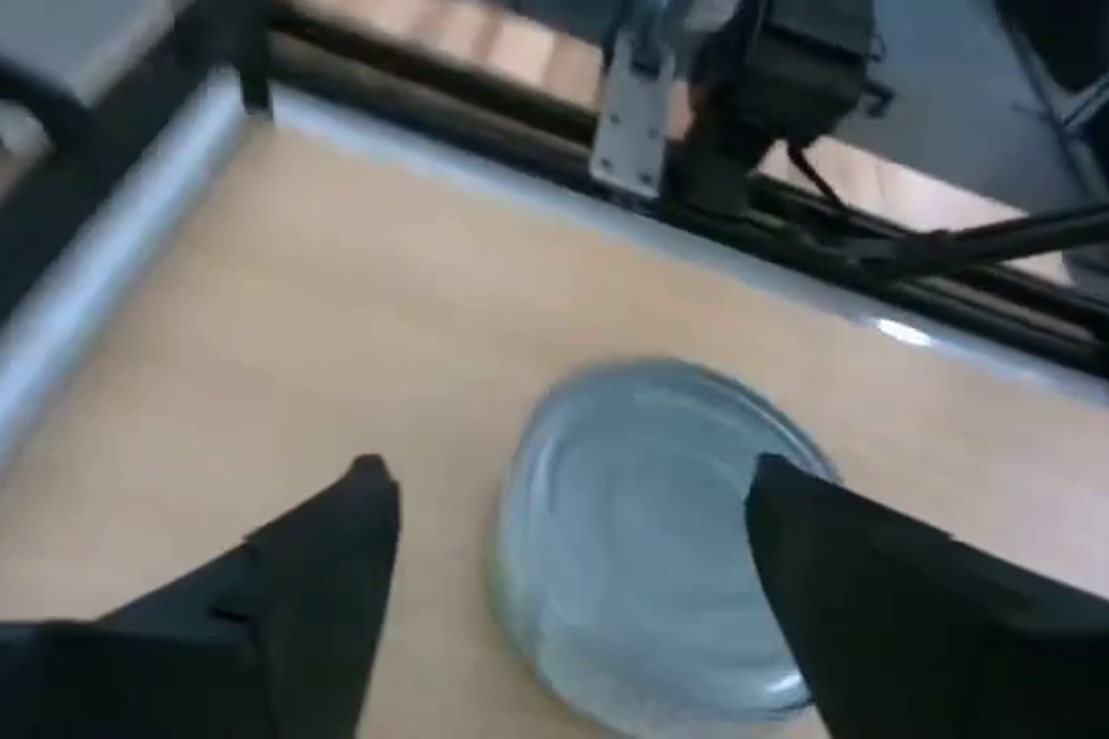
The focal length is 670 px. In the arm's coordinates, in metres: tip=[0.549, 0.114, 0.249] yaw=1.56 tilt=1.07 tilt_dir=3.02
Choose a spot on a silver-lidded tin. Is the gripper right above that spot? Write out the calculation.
Silver-lidded tin: at (637, 618)
Where the gripper would land: (520, 583)
Error right in the picture ≈ 0.022 m
Error up in the picture ≈ -0.008 m
Picture right, in the arm's axes = (cos(yaw), sin(yaw)) = (cos(1.56), sin(1.56)) = (0.011, 1.000)
Picture up, in the arm's axes = (-sin(yaw), cos(yaw)) = (-1.000, 0.011)
Move = error right × picture right + error up × picture up = 0.022 × (0.011, 1.000) + (-0.008) × (-1.000, 0.011) = (0.008, 0.022) m
Goal = tip + move = (0.549, 0.114) + (0.008, 0.022) = (0.557, 0.136) m
Length of the move = √(0.008² + 0.022²) = 0.023 m
Lined up (within 0.02 m)? 0.023 ≥ 0.02, so no
